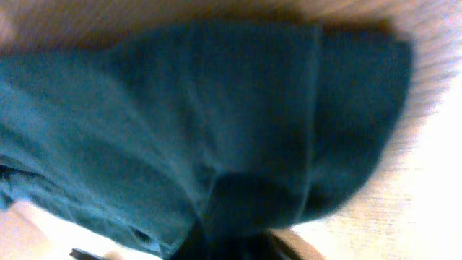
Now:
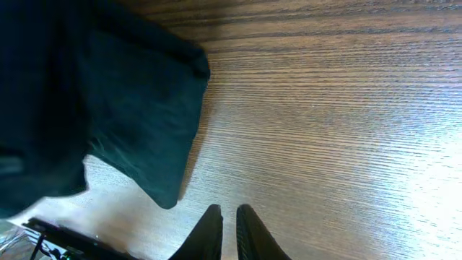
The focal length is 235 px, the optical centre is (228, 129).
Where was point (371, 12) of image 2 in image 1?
out of view
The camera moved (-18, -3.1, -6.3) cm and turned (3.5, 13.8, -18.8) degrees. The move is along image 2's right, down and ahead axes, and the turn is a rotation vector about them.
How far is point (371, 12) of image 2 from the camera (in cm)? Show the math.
Match in image 1: out of view, so can't triangulate
Estimated depth ~ 13.0 cm
